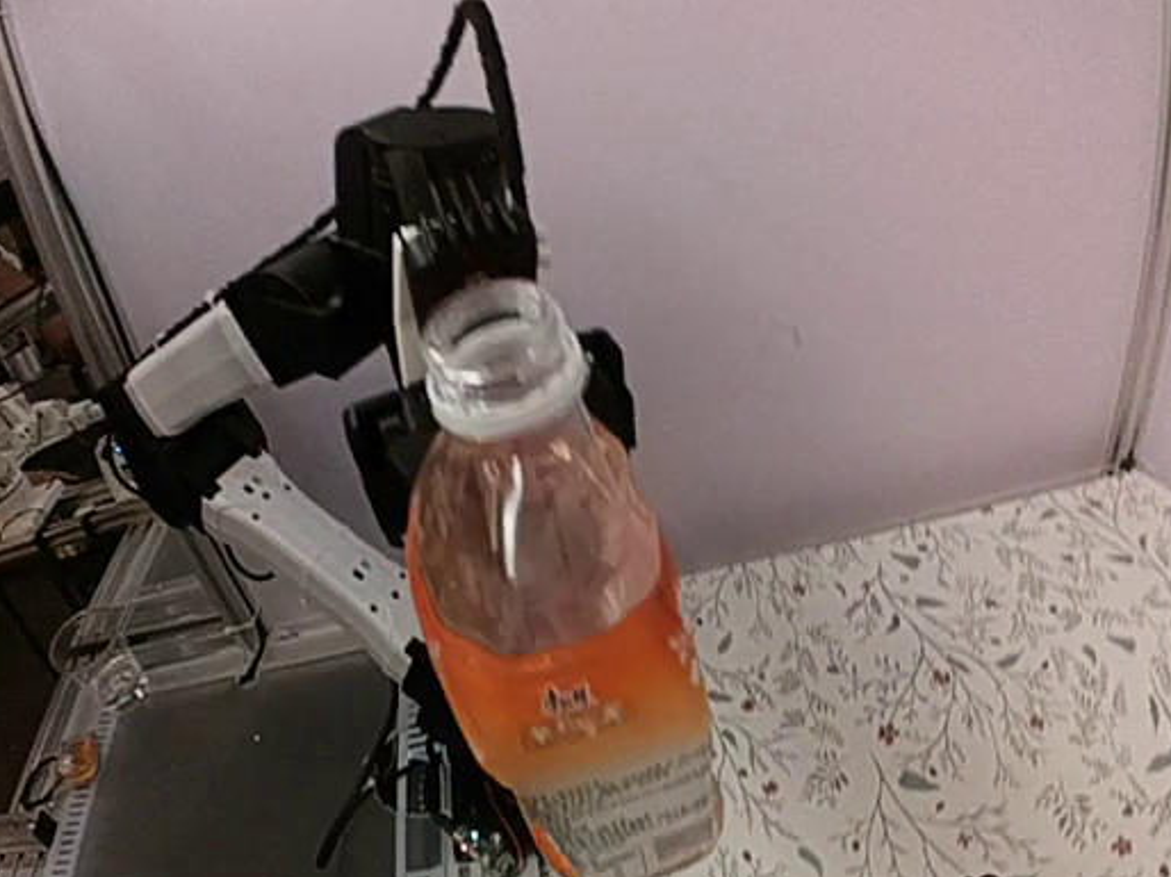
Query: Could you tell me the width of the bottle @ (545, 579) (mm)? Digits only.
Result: 54
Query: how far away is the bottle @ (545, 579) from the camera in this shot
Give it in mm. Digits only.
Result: 146
